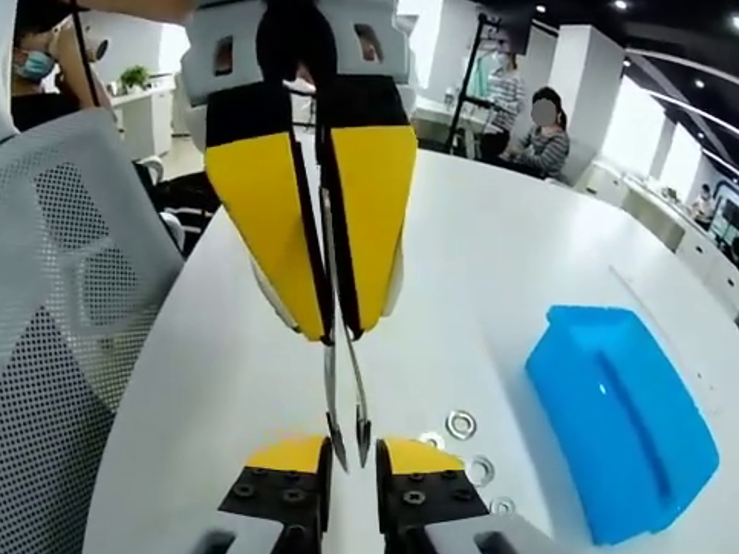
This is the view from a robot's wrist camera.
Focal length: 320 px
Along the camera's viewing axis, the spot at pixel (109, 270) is 17.8 cm out.
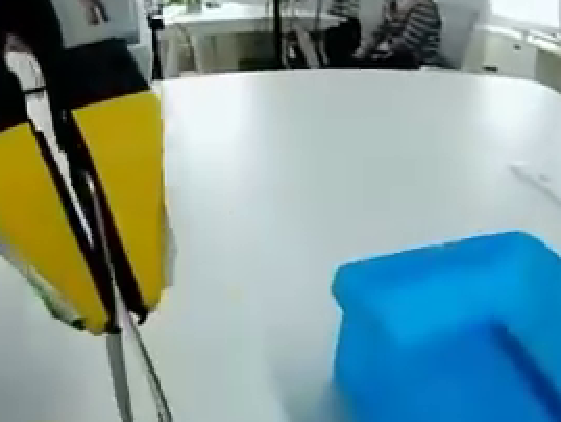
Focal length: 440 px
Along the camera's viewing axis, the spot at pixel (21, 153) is 7.8 cm out.
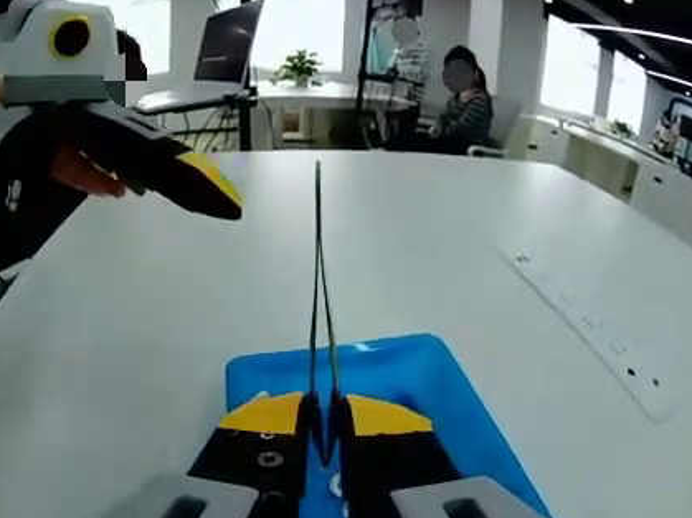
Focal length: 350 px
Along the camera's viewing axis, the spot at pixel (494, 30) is 313.8 cm out.
